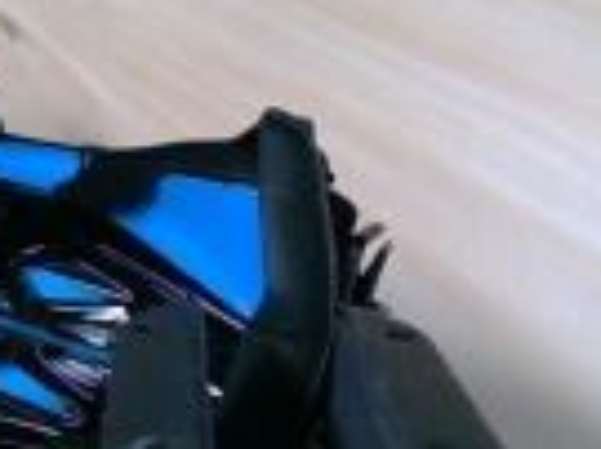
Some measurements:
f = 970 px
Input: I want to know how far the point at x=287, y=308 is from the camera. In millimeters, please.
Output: Approx. 96 millimeters
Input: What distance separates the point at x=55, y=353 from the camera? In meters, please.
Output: Approx. 0.149 meters
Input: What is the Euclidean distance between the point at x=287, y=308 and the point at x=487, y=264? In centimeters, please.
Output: Approx. 13.9 centimeters
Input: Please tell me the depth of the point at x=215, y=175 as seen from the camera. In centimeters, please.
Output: Approx. 13.6 centimeters
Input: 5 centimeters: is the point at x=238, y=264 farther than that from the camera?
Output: Yes
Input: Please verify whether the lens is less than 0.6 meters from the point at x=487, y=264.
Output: Yes
